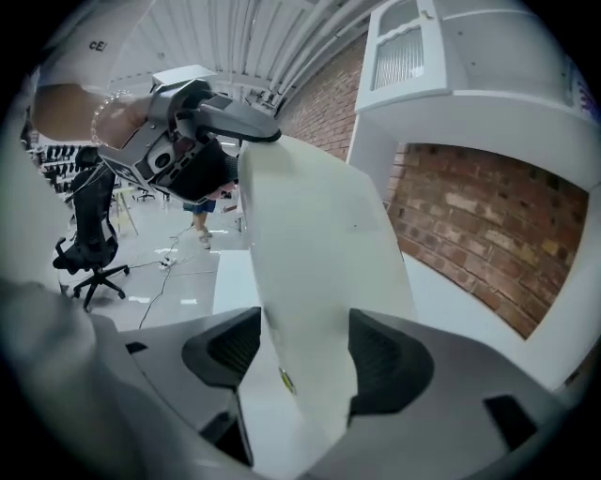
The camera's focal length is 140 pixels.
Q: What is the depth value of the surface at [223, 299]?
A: ~9.7 inches
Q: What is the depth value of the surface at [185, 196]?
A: ~5.5 inches
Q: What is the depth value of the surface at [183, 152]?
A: ~4.7 inches
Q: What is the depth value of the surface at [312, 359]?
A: ~3.0 inches
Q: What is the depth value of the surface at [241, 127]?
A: ~4.0 inches
